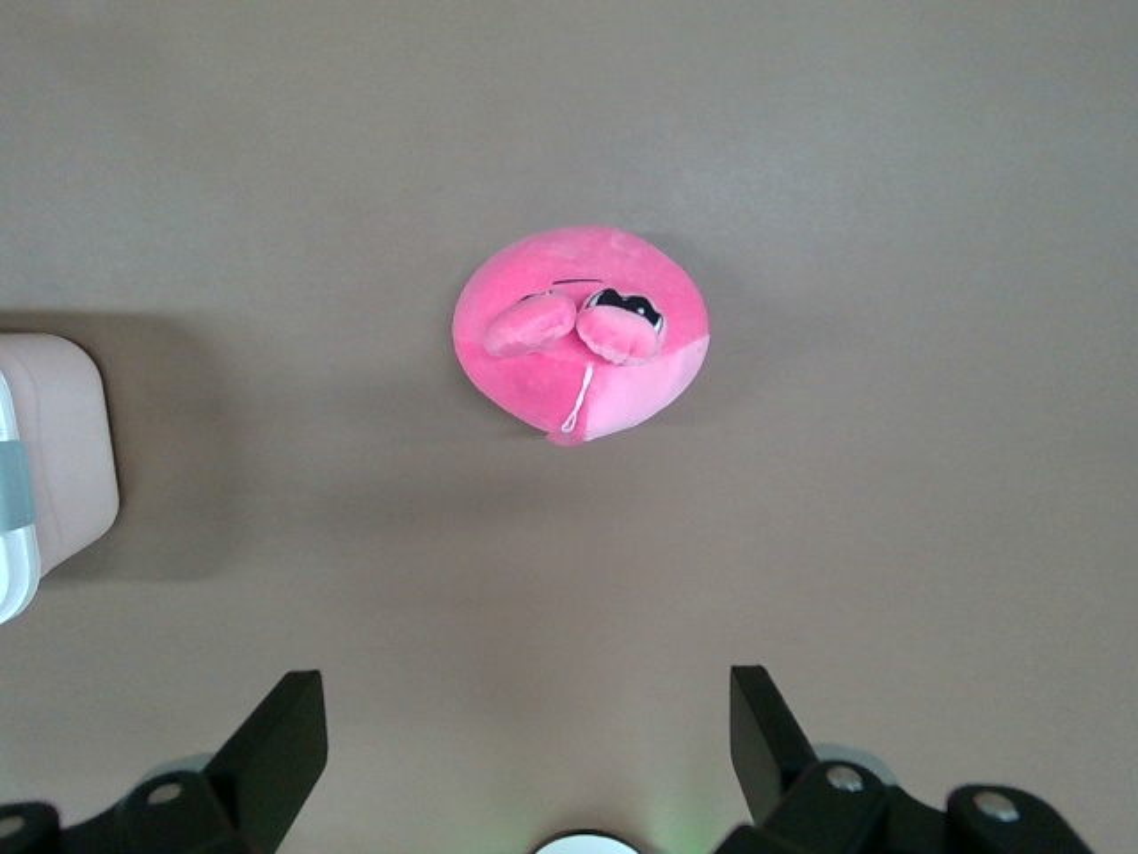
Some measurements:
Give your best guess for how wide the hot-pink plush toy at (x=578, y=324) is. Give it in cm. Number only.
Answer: 16.8
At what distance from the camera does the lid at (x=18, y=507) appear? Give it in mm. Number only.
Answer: 495
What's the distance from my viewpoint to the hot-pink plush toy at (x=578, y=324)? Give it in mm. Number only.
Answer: 428
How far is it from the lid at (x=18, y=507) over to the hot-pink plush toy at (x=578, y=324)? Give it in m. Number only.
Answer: 0.430
